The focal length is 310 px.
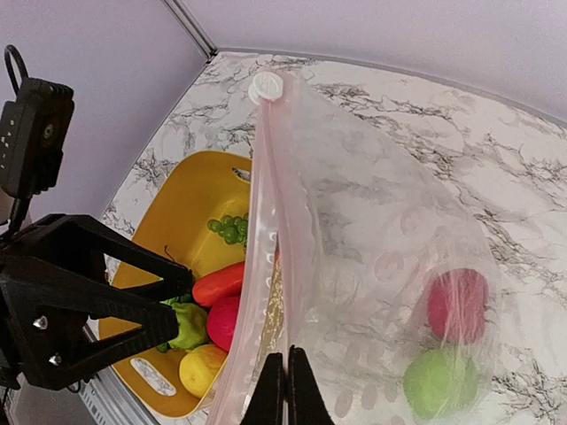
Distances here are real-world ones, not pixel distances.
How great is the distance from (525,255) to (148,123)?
2.658ft

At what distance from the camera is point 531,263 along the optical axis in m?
0.278

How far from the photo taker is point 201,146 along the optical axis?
579mm

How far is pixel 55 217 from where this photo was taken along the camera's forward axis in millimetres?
159

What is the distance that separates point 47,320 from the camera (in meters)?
0.103

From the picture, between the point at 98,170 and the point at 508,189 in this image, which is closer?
the point at 508,189

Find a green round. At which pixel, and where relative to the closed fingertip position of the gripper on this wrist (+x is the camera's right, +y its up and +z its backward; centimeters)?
(438, 383), offset (17.0, -13.1, -16.1)

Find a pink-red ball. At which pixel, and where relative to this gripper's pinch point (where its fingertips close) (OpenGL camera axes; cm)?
[458,304], offset (20.4, -5.4, -19.8)

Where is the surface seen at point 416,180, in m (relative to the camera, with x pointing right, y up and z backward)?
(0.188, 0.040, -0.378)

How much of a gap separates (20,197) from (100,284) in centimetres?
5.7

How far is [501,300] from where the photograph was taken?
0.280 m

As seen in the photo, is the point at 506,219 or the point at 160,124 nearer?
the point at 506,219

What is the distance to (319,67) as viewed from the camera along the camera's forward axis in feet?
1.769

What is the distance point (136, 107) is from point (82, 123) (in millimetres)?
145

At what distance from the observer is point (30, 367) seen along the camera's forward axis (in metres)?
0.097

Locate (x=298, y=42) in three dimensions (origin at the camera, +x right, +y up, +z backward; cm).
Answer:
(4.6, 35.0, -57.5)

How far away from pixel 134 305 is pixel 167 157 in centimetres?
54.4

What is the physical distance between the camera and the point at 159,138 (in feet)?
2.144

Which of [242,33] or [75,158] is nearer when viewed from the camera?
[75,158]
